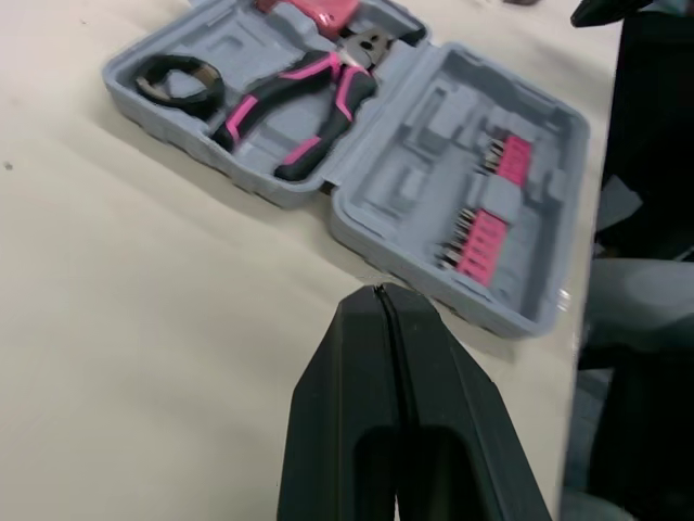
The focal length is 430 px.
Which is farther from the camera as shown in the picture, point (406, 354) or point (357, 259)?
point (357, 259)

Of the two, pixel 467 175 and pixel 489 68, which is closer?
pixel 467 175

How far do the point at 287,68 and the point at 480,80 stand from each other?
0.147 metres

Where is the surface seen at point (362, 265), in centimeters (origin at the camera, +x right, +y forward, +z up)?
(1.1, 21.1, -0.2)

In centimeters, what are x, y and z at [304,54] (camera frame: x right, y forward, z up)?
(-2.2, 26.4, 12.8)

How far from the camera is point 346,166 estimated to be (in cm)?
21.5

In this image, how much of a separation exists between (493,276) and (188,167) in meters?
0.164

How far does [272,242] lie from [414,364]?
0.493 ft

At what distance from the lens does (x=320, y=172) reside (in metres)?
0.212

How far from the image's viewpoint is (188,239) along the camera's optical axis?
0.196 m

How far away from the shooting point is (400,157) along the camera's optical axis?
23.8 cm

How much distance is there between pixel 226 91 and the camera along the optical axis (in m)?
0.232

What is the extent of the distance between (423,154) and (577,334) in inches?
5.08

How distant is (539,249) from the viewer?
9.30 inches

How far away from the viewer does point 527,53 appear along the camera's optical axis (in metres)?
0.378

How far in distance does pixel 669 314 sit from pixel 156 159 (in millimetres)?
397

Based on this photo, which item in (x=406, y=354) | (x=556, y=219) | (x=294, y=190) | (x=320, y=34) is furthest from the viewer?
(x=320, y=34)

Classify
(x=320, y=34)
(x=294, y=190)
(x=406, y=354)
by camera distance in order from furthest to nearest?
(x=320, y=34), (x=294, y=190), (x=406, y=354)

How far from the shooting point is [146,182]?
0.205 m

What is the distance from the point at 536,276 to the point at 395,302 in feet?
0.559

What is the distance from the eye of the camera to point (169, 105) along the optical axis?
0.212 metres

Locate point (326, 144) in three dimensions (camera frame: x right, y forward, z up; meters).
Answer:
(-0.007, 0.225, 0.061)
